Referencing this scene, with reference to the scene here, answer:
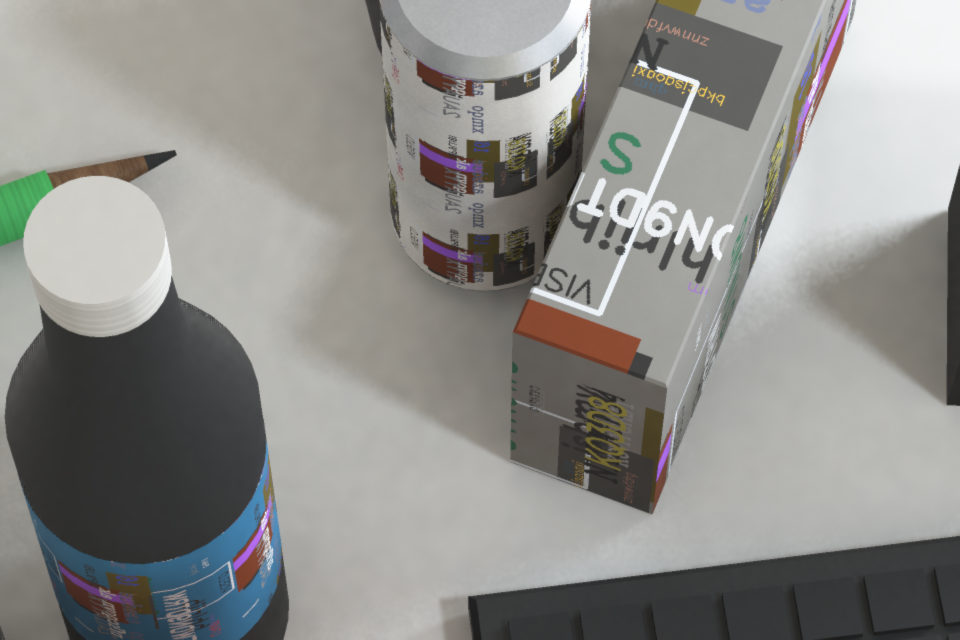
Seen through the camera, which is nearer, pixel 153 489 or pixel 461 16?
pixel 153 489

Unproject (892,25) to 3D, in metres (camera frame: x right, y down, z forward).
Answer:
(0.119, -0.085, 1.058)

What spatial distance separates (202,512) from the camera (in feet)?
2.795

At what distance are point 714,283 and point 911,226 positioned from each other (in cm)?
11.4

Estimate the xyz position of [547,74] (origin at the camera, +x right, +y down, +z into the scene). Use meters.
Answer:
(0.017, -0.061, 0.912)

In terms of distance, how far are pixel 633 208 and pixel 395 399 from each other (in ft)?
0.360

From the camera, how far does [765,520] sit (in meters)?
0.996

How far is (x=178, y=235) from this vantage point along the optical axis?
3.382ft

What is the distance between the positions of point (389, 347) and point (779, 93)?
5.50 inches

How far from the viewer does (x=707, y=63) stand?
3.124ft

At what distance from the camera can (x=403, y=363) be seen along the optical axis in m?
1.015

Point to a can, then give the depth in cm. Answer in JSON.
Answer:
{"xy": [483, 131], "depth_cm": 93.0}

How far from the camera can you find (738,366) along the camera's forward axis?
101.4 cm

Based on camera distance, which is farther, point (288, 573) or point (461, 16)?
point (288, 573)

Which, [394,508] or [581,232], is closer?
[581,232]

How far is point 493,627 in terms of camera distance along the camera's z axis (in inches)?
38.13

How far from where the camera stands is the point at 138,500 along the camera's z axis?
84.0cm

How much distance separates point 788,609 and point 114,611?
18.5 centimetres
